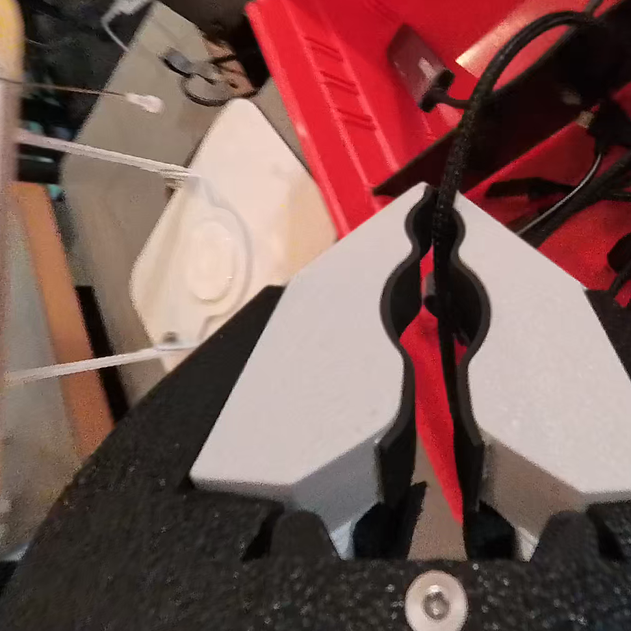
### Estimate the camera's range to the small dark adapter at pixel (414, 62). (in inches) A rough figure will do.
roughly 10 inches

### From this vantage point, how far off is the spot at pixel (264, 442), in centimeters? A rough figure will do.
roughly 7 centimeters

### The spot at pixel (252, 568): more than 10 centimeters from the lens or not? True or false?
false

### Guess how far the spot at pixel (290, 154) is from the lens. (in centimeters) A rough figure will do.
roughly 38 centimeters

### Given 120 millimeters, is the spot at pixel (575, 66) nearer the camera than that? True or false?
false

